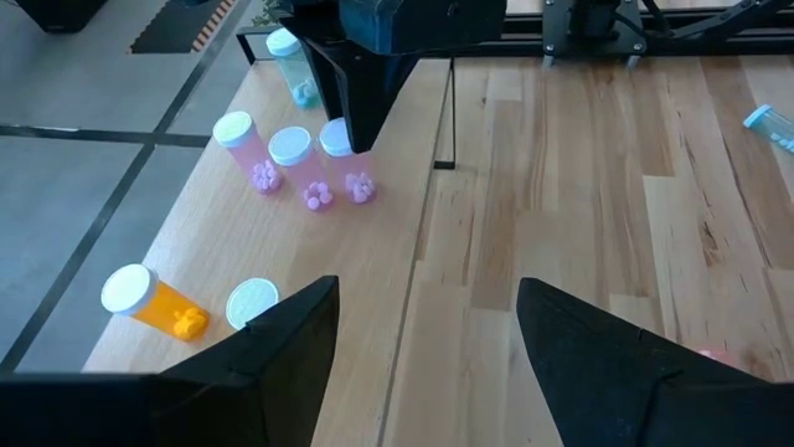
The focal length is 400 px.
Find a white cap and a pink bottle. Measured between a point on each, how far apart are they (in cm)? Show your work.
White cap: pixel (290, 142), depth ≈ 24.9 cm
Pink bottle: pixel (236, 134), depth ≈ 26.1 cm
Offset in the image plane ≈ 4.0 cm
Depth offset = 26.1 − 24.9 = 1.2 cm
Straight-line distance = √(offset in the image plane² + depth offset²) = √(4.0² + 1.2²) = 4.2 cm
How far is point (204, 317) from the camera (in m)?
0.252
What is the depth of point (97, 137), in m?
2.018
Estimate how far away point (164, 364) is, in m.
0.245
